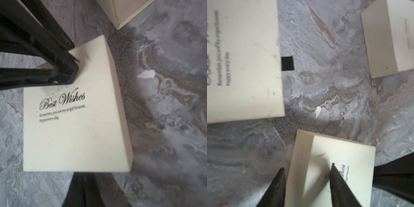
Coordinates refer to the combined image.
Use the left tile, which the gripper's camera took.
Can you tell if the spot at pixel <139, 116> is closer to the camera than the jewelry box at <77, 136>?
no
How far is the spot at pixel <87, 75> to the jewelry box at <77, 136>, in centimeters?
around 4.0 centimeters
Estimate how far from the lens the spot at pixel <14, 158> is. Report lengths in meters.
around 0.131 meters
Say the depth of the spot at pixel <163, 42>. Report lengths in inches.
around 4.0 inches
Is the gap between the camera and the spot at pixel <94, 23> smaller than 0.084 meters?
no
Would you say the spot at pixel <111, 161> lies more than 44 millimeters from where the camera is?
yes
